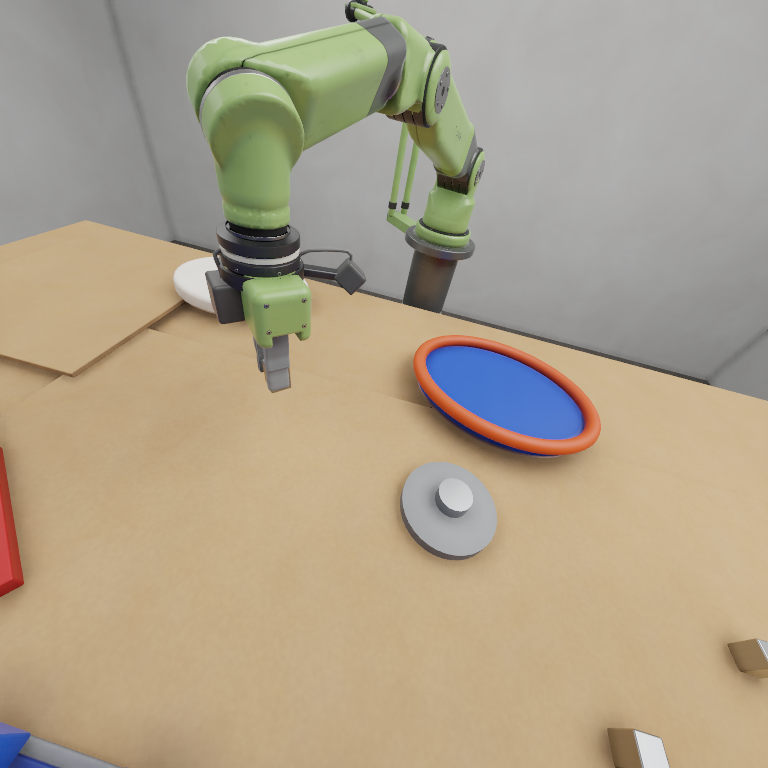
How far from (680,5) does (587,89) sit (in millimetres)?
361

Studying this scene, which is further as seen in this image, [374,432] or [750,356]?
[750,356]

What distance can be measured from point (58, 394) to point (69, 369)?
42 millimetres

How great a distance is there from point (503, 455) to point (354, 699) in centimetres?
33.7

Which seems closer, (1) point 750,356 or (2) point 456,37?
(2) point 456,37

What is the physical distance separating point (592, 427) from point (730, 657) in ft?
0.899

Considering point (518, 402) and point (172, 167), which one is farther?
point (172, 167)

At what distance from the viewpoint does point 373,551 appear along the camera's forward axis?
1.167 feet

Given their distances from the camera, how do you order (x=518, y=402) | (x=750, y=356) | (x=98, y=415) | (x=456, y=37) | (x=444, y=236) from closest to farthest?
(x=98, y=415), (x=518, y=402), (x=444, y=236), (x=456, y=37), (x=750, y=356)

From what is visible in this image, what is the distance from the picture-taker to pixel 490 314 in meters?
2.371

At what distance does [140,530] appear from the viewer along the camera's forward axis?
333mm

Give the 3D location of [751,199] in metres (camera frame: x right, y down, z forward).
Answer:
(1.902, -0.955, 1.651)

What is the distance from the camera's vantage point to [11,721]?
232 mm

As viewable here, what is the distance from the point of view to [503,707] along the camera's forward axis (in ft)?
0.921

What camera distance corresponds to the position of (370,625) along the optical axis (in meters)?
0.307

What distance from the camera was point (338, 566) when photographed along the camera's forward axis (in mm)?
339

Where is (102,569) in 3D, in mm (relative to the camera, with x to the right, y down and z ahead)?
(-269, 177, 304)

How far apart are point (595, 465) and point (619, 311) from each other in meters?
2.170

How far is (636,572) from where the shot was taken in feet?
1.272

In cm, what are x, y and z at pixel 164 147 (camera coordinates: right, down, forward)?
(-145.7, -156.9, 211.6)

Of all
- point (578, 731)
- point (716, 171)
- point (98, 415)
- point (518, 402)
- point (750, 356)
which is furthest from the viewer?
point (750, 356)

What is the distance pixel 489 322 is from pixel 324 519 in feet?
7.563

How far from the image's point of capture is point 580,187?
1.773 meters
